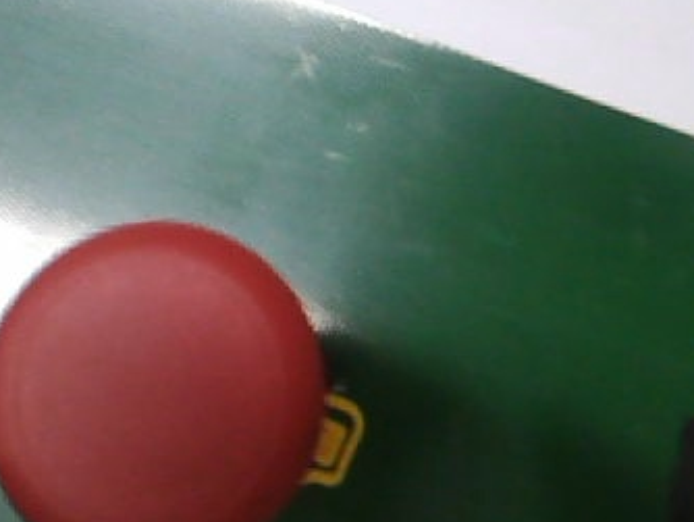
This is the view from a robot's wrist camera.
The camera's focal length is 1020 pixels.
**the depth at the red button at pixel (154, 392)?**
10.3 cm

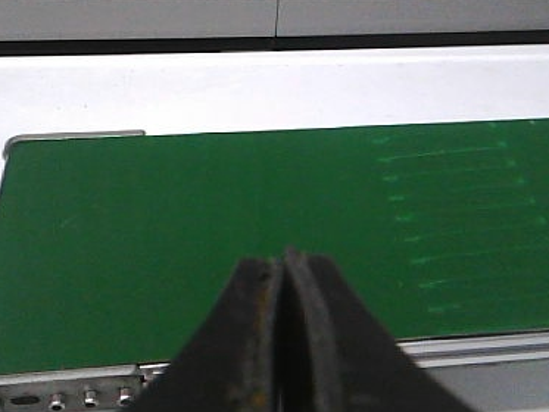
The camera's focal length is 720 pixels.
**the depth at the surface at (376, 361)?**
8.1 cm

